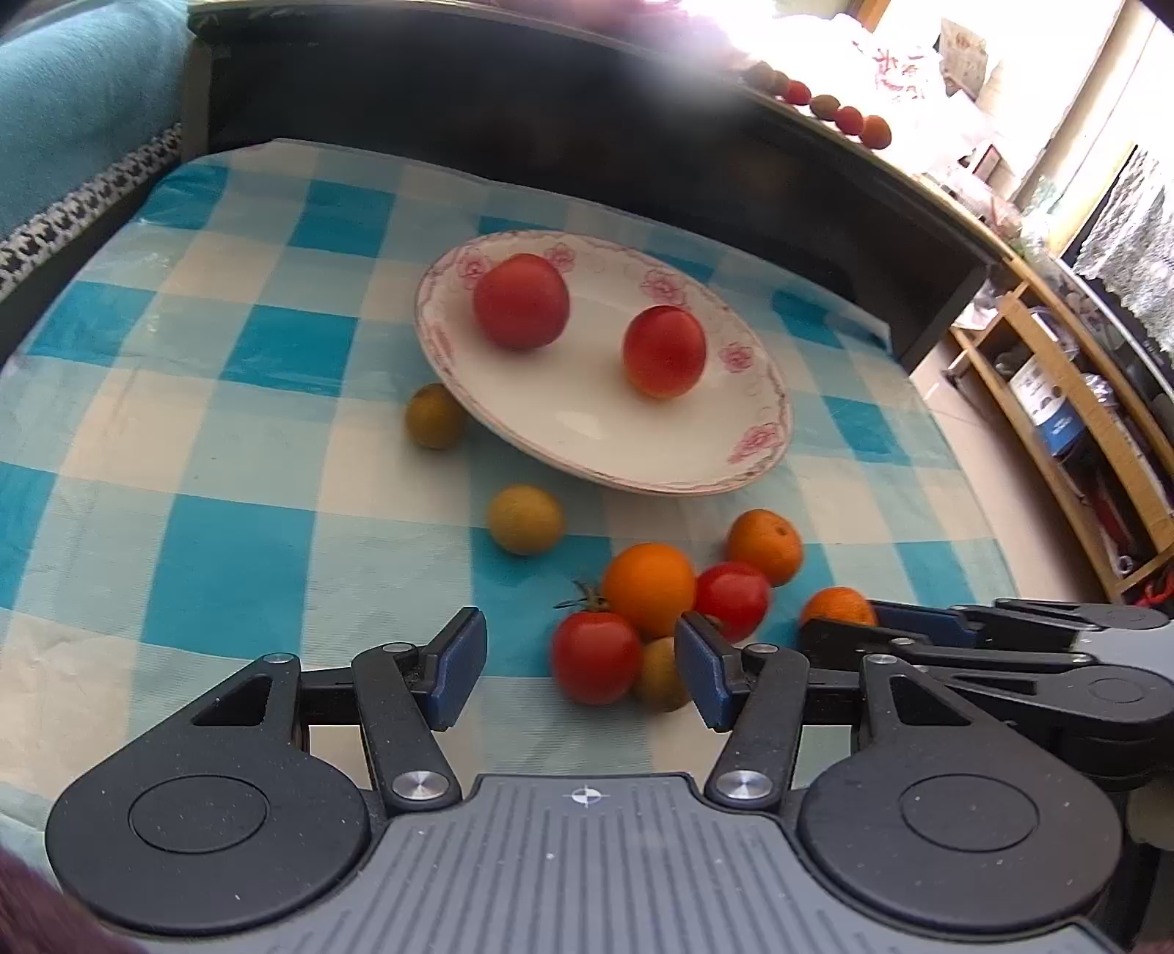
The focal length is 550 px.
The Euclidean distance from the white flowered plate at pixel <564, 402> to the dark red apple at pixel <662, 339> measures 2 inches.
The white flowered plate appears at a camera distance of 10 inches.
